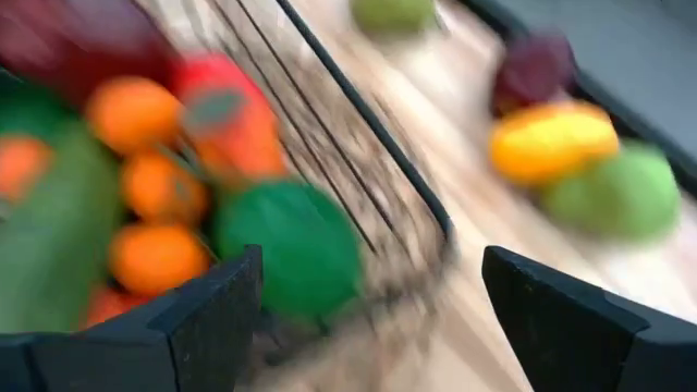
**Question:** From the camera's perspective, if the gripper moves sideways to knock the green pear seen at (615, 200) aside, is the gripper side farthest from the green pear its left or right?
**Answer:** Left.

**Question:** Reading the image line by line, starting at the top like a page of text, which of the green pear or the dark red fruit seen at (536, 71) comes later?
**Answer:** The green pear.

